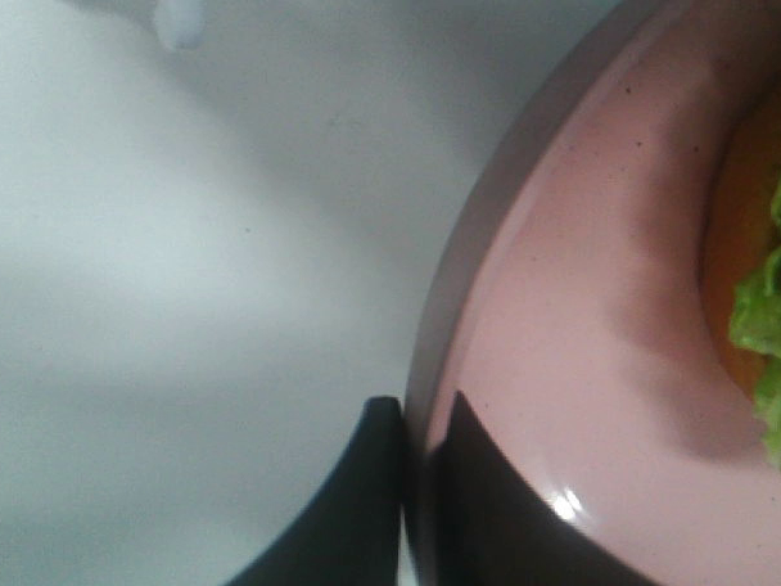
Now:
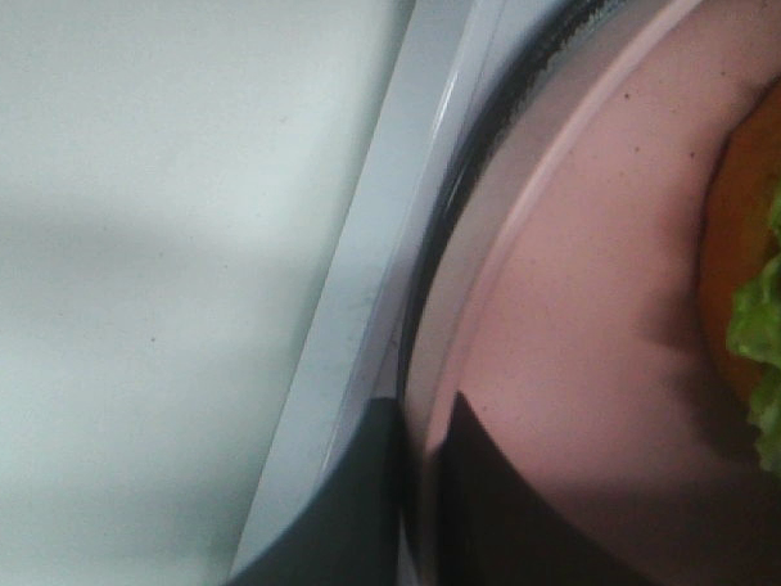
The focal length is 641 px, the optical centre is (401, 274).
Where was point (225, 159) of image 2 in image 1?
hidden
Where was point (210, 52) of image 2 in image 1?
hidden
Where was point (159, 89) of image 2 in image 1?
hidden
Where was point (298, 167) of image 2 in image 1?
hidden
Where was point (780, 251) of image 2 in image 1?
moved
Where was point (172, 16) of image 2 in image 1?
hidden
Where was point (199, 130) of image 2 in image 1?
hidden
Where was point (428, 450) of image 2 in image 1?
on the gripper
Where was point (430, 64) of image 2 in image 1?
out of view
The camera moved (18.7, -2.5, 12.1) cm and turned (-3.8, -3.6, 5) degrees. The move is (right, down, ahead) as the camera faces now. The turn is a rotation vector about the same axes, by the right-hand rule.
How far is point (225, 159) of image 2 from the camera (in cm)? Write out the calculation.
In image 1: hidden, so can't triangulate
Depth by eye ≈ 17.7 cm
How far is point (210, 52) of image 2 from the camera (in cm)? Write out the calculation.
In image 1: hidden, so can't triangulate
Depth by eye ≈ 16.8 cm
